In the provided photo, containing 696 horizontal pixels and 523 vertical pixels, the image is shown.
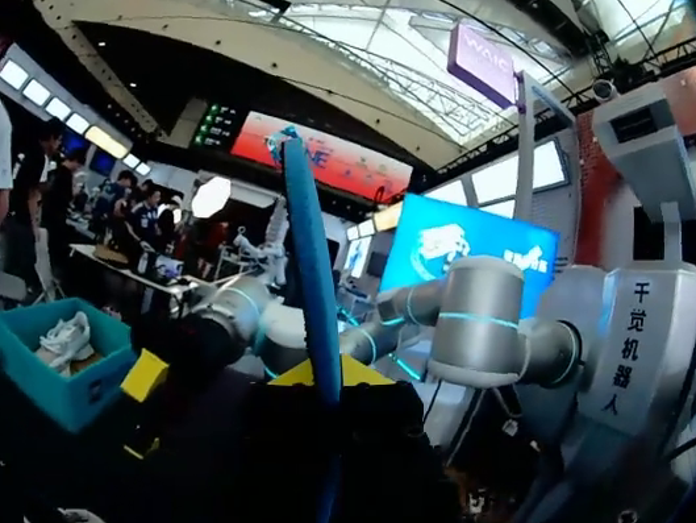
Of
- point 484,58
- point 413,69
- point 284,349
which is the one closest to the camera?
point 284,349

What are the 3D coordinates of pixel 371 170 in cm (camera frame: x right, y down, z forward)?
(61.4, -229.9, 680.2)

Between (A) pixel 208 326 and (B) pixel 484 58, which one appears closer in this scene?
(A) pixel 208 326

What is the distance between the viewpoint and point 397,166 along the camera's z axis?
22.304 ft

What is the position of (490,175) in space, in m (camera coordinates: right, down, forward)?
(1.927, -1.126, 3.279)

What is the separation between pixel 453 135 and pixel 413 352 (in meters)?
4.939

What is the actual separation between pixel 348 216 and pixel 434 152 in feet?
9.334

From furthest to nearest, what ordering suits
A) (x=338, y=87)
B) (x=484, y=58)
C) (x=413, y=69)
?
(x=338, y=87)
(x=413, y=69)
(x=484, y=58)

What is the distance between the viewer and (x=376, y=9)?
3.415 m

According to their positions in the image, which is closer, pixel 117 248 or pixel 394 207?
pixel 117 248

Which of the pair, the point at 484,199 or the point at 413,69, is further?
the point at 413,69

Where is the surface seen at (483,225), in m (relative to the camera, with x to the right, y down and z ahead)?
(0.816, -0.205, 1.524)

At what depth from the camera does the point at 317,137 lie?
6.440 m

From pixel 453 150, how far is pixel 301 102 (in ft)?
12.273

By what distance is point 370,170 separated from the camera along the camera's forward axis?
6.800 m

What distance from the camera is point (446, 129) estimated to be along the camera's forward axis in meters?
5.255

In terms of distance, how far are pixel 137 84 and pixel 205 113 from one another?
2297 mm

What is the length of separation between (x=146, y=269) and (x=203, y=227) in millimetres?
3709

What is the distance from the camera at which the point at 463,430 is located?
155.1 cm

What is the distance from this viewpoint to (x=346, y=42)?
4416 millimetres

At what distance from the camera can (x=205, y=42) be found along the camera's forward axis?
13.079 ft

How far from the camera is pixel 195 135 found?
5811mm

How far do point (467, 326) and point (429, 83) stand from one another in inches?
221.26
